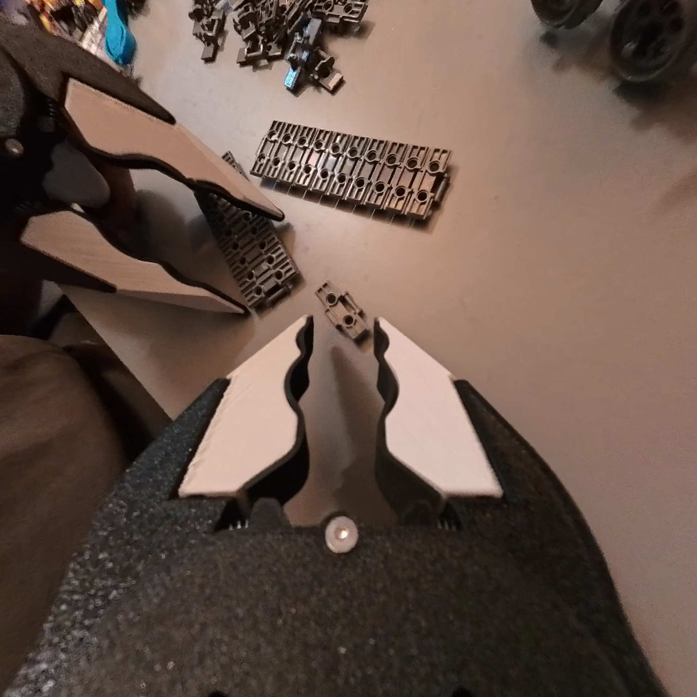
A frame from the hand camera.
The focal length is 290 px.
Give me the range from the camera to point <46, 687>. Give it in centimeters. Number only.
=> 4
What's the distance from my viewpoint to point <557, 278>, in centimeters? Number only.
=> 14
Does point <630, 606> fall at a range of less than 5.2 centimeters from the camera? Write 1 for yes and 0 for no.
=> 0
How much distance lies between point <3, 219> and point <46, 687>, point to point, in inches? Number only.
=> 7
